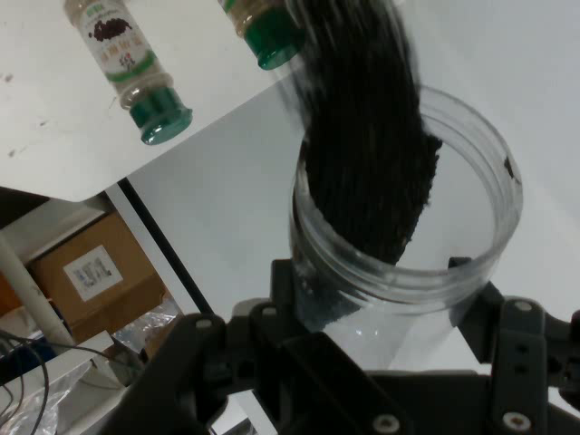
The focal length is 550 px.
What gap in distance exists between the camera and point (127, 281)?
1.23 metres

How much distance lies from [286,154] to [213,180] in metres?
0.16

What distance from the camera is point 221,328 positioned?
0.455ft

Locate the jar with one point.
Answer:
(472, 262)

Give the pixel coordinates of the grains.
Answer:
(372,172)

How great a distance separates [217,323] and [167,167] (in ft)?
3.20

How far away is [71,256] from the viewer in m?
1.23

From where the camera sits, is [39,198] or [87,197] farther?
[39,198]

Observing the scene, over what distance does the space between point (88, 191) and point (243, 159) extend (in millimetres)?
362

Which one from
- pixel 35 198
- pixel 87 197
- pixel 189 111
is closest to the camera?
pixel 189 111

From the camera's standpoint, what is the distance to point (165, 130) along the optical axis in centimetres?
35.3

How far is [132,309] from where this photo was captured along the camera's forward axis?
1241 millimetres

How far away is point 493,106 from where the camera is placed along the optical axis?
3.256 feet

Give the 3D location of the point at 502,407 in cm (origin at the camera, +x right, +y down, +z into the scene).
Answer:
(3.8, 3.4, 9.8)

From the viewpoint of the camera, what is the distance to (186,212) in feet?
3.56

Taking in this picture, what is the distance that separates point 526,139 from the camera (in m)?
0.99

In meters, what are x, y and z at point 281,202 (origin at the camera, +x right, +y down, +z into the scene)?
(-0.017, -0.028, 1.040)

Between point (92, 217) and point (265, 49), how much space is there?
3.111 feet

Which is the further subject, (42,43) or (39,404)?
(39,404)
